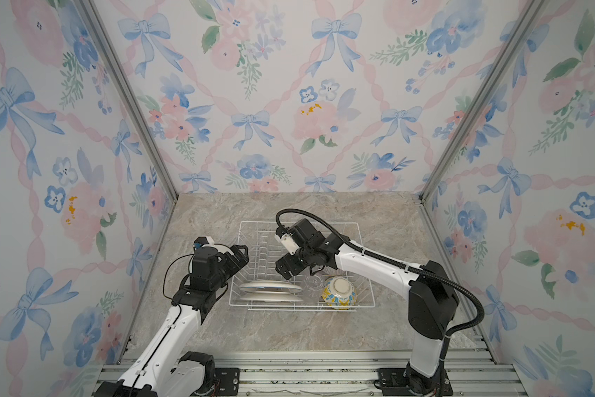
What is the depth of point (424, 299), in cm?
46.4
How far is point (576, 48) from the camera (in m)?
0.61
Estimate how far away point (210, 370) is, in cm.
66.9
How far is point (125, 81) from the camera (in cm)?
84.3
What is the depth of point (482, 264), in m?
0.90
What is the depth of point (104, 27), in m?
0.75
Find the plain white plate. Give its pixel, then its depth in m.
(271, 295), 0.930 m
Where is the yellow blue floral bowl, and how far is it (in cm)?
(338, 293), 85.1 cm
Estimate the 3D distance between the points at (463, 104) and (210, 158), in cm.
97.3
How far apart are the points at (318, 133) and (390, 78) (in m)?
0.29
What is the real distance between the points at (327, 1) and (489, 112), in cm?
63.3
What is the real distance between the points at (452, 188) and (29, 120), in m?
1.33
